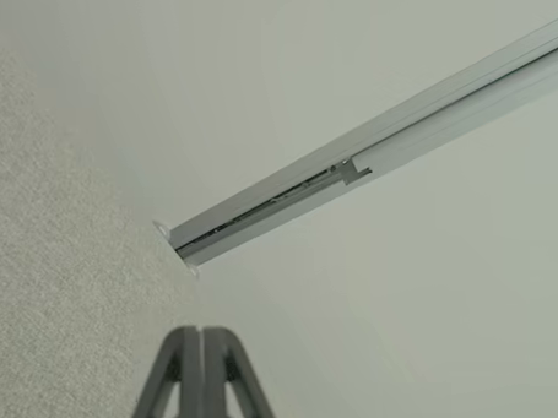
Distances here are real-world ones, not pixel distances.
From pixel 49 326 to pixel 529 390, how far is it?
0.871 metres

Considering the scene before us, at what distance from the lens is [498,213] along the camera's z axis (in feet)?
2.622

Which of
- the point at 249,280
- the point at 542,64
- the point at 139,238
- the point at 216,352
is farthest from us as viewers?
the point at 249,280

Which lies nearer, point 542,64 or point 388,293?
point 542,64

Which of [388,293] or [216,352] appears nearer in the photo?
[216,352]

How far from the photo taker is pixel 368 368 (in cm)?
90.2

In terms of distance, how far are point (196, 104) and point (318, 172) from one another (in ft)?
0.555

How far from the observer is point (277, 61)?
705mm

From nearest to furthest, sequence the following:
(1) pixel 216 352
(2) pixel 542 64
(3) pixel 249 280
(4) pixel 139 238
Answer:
(1) pixel 216 352 → (4) pixel 139 238 → (2) pixel 542 64 → (3) pixel 249 280

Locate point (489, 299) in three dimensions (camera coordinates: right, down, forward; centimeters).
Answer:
(29.2, 12.7, 85.5)

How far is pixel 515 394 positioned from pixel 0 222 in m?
0.882

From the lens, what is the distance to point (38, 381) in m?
0.220

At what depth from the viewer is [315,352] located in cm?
88.7

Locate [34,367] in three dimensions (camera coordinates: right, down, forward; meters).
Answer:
(-0.095, 0.061, 0.223)

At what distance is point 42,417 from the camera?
21.1cm

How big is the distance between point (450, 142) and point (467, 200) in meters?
0.082

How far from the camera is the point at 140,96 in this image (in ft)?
2.343

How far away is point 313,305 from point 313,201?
0.160m

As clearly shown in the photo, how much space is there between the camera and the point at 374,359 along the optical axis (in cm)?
89.6

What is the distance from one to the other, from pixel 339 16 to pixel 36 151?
1.463 feet

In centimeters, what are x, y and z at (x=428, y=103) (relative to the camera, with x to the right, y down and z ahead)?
(17.0, -11.7, 73.5)

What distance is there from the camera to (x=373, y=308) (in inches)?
33.70

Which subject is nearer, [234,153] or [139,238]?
[139,238]
